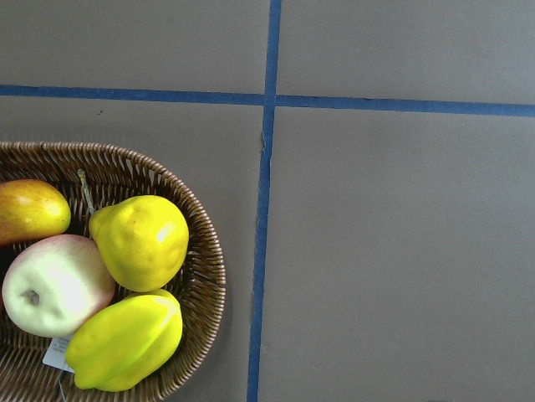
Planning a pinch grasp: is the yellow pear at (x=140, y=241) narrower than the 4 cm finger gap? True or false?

False.

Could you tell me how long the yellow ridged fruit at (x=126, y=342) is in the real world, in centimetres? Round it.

10 cm, roughly.

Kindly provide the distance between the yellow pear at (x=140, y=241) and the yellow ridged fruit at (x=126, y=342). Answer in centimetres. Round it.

Straight line: 8 cm.

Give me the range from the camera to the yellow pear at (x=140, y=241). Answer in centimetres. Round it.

I'd estimate 28 cm.

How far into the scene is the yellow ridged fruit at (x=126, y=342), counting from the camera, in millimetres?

294 mm.

